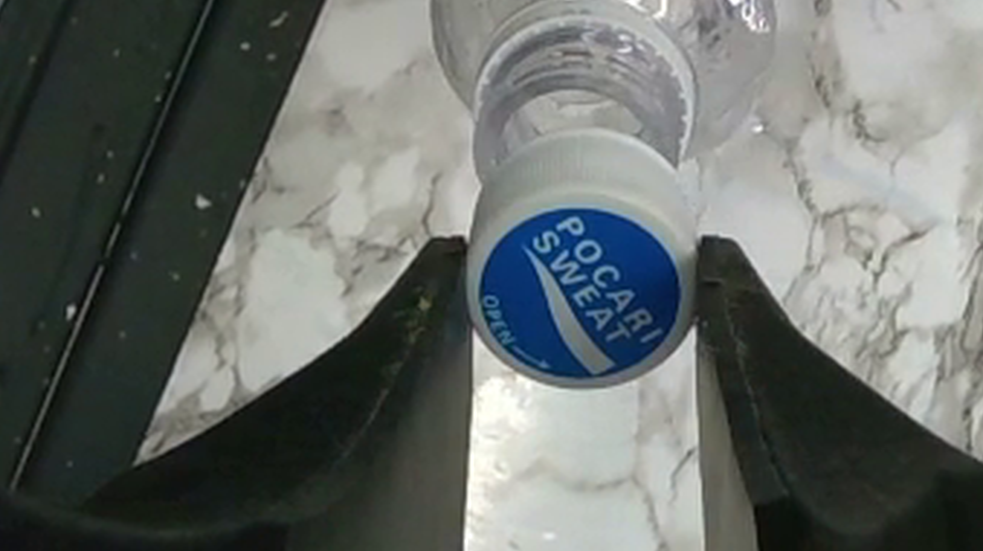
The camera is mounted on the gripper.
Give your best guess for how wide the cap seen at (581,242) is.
From the image, the width of the cap seen at (581,242) is estimated at 2.6 centimetres.
